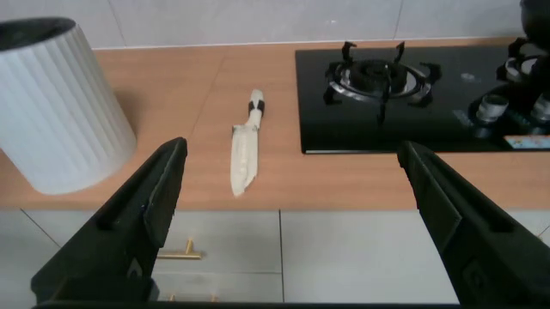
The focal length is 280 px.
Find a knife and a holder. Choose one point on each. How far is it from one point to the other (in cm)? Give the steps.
Knife: at (247, 154), depth ≈ 41.8 cm
Holder: at (56, 102), depth ≈ 34.2 cm
Gap across the image ≈ 23.3 cm
Depth gap = 41.8 - 34.2 = 7.6 cm
Total distance = √(gap across the image² + depth gap²) = √(23.3² + 7.6²) = 24.5 cm
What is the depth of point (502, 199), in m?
0.351
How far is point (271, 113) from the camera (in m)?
0.505
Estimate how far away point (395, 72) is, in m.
0.587
